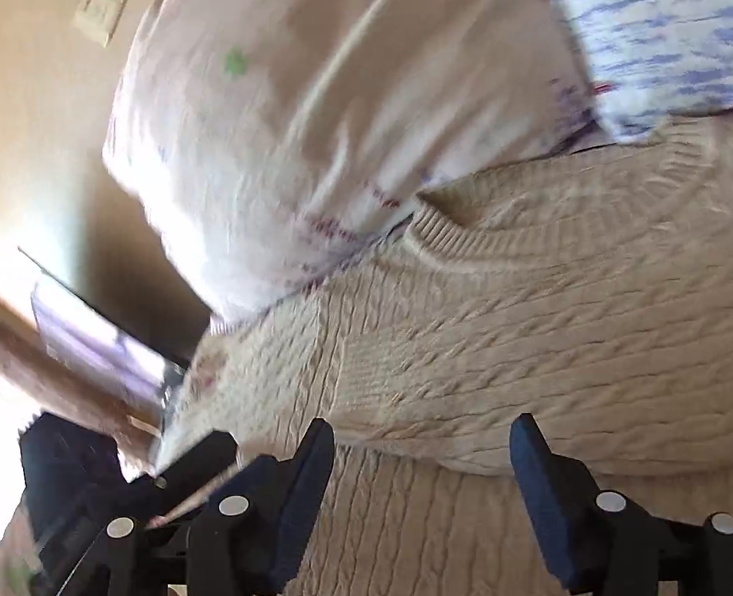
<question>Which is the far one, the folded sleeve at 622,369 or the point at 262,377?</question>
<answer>the point at 262,377</answer>
